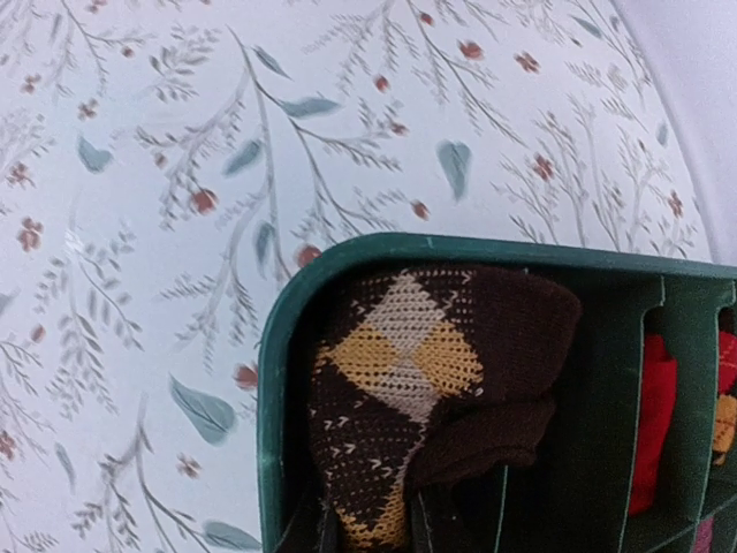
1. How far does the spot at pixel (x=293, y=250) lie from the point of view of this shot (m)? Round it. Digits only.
0.16
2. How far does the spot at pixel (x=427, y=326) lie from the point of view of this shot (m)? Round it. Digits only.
0.08
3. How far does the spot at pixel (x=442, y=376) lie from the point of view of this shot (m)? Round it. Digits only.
0.08
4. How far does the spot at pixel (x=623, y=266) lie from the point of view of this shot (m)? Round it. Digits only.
0.09
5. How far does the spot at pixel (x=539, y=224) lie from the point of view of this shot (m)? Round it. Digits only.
0.19
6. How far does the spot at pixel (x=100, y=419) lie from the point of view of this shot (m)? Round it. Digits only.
0.14
